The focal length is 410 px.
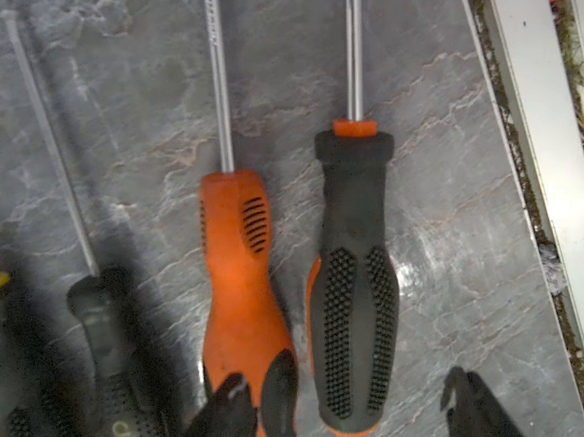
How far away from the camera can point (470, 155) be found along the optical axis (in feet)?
0.453

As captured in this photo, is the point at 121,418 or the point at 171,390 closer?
the point at 121,418

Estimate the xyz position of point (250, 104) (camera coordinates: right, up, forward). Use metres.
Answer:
(-0.013, 0.035, 0.134)

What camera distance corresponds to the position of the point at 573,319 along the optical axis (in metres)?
0.191

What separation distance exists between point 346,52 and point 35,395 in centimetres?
14.4

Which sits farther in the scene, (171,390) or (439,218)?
(171,390)

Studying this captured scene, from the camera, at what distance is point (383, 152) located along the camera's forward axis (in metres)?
0.119

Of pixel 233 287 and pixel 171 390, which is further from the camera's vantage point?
pixel 171 390

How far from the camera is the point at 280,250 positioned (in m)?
0.152

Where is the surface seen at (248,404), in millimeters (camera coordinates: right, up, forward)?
(-10, -42, 111)

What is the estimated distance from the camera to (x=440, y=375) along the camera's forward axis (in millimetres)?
170

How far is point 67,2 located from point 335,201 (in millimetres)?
96

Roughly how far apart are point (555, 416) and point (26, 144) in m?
0.225

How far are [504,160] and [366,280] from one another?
6.6 centimetres

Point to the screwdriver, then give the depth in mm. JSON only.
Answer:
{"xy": [353, 285], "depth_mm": 125}

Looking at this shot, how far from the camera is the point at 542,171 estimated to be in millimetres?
158

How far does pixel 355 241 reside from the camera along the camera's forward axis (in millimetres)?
124

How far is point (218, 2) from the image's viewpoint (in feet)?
0.402
